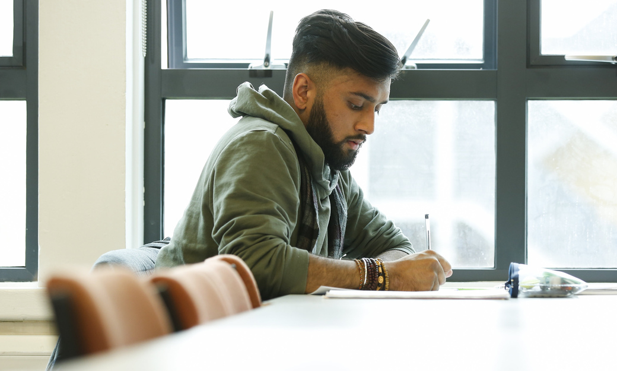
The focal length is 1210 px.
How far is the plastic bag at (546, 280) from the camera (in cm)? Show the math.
Endpoints: (508, 271), (587, 286)
Real size ≈ 13.0 cm
Size in pixels = √((587 - 508)² + (286 - 271)²) = 80 px
Distance = focal length · real size / size in pixels = 1210 · 13.0 / 80 = 196.6 cm
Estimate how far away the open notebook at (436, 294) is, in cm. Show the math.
Endpoints: (314, 292), (509, 294)
Real size ≈ 30.8 cm
Size in pixels = √((509 - 314)² + (294 - 292)²) = 195 px
Distance = focal length · real size / size in pixels = 1210 · 30.8 / 195 = 191.1 cm
